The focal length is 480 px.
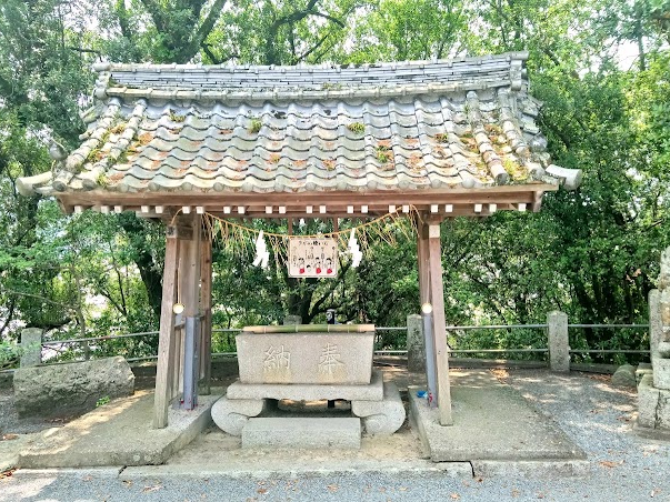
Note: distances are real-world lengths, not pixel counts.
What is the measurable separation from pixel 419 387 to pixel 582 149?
6121mm

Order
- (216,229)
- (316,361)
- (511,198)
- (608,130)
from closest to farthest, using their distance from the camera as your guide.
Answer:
(511,198)
(316,361)
(216,229)
(608,130)

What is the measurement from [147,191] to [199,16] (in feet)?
31.3

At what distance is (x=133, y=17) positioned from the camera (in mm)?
11275

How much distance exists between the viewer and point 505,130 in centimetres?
538

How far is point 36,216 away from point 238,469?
31.3 feet

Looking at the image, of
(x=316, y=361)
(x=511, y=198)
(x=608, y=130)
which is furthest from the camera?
(x=608, y=130)

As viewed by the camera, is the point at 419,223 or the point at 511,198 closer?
the point at 511,198

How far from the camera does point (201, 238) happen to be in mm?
6473

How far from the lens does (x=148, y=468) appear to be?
15.4ft

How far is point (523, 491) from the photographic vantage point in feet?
14.3

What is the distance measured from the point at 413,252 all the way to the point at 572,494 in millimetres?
7172

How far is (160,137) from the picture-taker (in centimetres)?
550

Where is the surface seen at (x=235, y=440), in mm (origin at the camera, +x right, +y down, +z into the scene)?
(-1172, 2214, 5610)

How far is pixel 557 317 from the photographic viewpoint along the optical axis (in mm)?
9161

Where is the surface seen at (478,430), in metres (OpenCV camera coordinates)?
(1.54, 1.93, 5.23)

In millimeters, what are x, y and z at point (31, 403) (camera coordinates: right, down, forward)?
(-4373, 2200, 6839)

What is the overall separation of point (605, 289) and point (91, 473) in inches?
431

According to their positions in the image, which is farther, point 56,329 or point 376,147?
point 56,329

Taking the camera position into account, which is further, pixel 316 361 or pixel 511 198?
pixel 316 361

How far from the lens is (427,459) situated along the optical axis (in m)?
4.91

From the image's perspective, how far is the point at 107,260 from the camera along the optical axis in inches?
451

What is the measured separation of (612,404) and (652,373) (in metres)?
1.10
